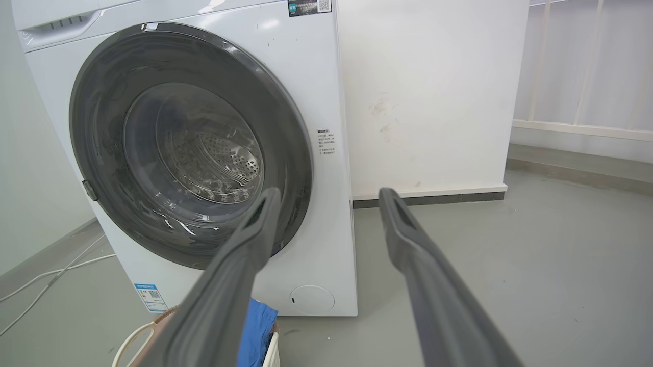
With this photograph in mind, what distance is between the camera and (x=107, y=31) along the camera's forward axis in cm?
42.3

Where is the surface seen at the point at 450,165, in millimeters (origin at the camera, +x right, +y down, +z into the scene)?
(533, -62, 1070)

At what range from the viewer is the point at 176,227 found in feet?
1.817

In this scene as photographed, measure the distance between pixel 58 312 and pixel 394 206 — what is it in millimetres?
1233

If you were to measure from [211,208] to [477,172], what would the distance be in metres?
1.042

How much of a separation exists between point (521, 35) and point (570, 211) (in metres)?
0.712

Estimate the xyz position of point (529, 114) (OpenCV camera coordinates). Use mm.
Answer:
(1137, -363, 1366)

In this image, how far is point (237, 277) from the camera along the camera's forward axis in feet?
0.237

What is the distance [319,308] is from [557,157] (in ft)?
4.907

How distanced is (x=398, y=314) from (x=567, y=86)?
146.7 cm

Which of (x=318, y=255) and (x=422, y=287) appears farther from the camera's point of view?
(x=318, y=255)

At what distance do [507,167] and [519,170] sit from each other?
0.185 feet

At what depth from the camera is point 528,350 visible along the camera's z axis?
542 millimetres

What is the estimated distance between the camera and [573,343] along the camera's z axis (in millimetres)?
537

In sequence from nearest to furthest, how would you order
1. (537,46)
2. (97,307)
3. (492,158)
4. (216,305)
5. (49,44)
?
(216,305) → (49,44) → (97,307) → (492,158) → (537,46)

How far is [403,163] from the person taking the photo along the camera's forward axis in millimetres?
1088

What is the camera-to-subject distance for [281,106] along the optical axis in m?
0.401

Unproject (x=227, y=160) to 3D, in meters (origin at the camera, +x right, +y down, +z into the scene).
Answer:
(-0.214, -0.044, 0.550)

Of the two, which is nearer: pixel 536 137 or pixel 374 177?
pixel 374 177

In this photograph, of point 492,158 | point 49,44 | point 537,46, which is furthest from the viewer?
point 537,46

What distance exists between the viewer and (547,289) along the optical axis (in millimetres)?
675

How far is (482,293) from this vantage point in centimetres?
68.9

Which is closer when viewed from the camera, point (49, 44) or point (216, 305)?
point (216, 305)
